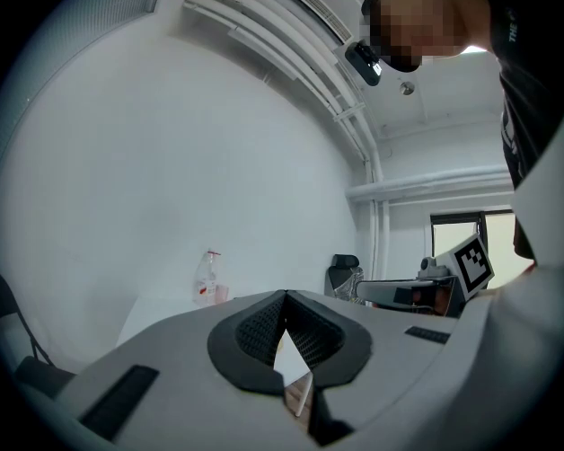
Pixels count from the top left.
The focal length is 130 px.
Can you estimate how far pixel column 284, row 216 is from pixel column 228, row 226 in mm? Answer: 451 mm
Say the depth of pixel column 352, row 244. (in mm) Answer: 1932 mm
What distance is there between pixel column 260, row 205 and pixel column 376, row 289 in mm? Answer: 850 mm
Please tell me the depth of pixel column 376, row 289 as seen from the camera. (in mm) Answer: 147 mm
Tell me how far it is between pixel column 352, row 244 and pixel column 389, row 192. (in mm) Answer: 926 mm
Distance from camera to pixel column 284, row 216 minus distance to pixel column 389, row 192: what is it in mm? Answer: -425 mm
